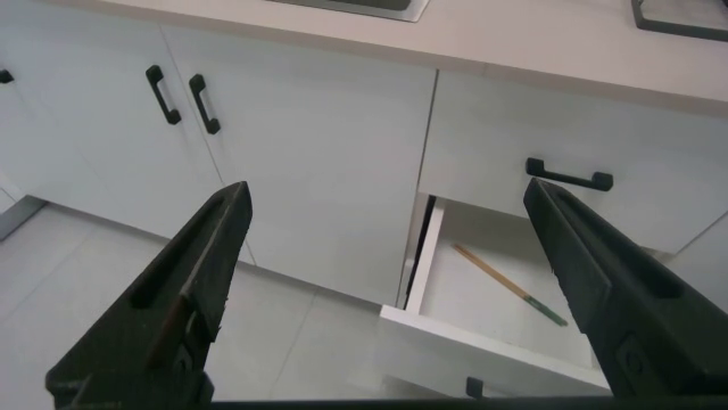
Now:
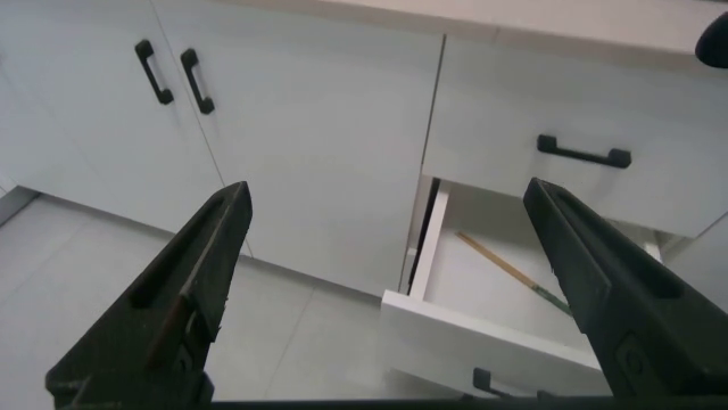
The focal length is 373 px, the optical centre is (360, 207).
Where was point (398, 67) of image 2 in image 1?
[395, 96]
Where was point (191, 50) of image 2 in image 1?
[199, 76]
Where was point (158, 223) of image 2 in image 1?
[162, 232]
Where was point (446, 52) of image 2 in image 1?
[440, 84]
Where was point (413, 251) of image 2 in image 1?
[410, 262]
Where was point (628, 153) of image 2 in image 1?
[610, 176]
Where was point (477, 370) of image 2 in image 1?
[470, 379]
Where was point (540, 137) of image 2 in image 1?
[529, 160]
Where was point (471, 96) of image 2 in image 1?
[464, 123]
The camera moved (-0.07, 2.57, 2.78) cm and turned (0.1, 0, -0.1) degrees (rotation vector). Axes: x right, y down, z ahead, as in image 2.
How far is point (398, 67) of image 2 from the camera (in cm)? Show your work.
Match in image 1: (395, 96)
Lens distortion: small
Corrected for the turn = (395, 96) rotated by (-0.1, 0, 0.1) degrees = (395, 97)
Shift in y = 97 - 67 = 30 px
Pixels from centre = 97 - 207 = -110 px
Depth = (focal length * move down - pixels from centre * move ahead) / shift = (373 * 2.57 - (-110) * 2.78) / 30 = (958.61 - (-305.8)) / 30 = 1264.41 / 30 = 42.1 cm
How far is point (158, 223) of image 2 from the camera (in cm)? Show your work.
Match in image 1: (162, 232)
Lens distortion: small
Corrected for the turn = (162, 232) rotated by (-0.1, 0, 0.1) degrees = (162, 232)
Shift in y = 232 - 223 = 9 px, too small to triangulate
Depth by eye ~ 93.3 cm
